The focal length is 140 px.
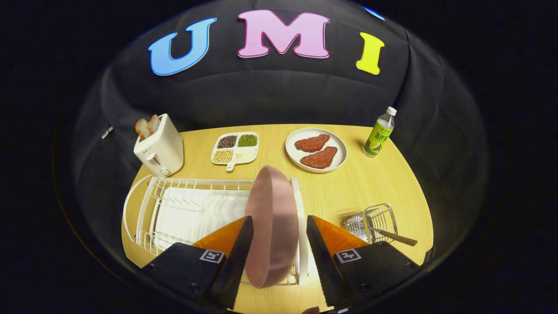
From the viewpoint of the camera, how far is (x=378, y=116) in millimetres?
659

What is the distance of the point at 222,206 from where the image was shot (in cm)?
29.5

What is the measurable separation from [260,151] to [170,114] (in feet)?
1.636

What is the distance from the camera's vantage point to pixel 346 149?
42.3 cm

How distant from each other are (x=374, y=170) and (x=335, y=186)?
16.9 centimetres

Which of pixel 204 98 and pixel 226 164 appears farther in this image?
pixel 204 98

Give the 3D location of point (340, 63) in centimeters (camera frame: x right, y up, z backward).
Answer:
(23.2, 46.3, -40.4)

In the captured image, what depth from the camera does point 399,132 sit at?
25.99 inches

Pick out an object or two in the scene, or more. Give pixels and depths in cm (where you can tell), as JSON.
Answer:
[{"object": "white wire dish rack", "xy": [144, 198]}, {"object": "spoon", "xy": [394, 237]}, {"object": "white toaster", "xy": [160, 148], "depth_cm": 27.9}, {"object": "small wire basket", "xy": [370, 220]}, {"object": "wooden table", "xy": [375, 183], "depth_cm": 36.3}, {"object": "bottle", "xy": [379, 133], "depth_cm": 36.4}]

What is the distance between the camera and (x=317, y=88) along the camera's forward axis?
0.504 meters

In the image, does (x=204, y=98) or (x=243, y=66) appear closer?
(x=243, y=66)

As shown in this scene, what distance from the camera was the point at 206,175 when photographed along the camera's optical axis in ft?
1.216

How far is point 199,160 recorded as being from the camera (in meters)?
0.412

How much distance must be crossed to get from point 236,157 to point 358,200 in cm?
37.3

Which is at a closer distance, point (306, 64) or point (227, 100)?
point (306, 64)

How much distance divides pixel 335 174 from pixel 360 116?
492mm

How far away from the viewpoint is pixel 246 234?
0.108 metres

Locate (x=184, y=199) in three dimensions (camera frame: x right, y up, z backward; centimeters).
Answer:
(-25.7, -10.9, -29.7)
